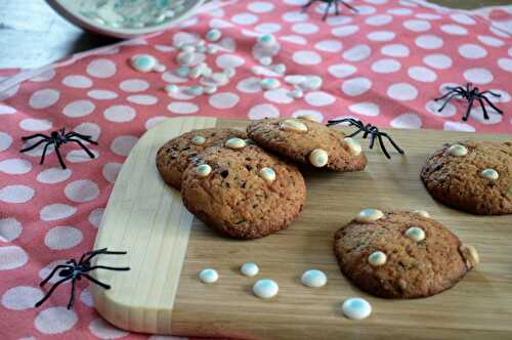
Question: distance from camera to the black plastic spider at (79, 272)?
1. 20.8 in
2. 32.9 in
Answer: 1.

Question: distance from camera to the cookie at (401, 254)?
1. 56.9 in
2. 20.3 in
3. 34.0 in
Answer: 2.

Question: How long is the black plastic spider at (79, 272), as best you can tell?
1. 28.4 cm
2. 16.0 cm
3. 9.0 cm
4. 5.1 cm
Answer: 4.

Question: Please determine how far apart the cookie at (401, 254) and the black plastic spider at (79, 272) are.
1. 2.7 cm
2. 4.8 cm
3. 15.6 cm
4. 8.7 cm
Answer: 3.

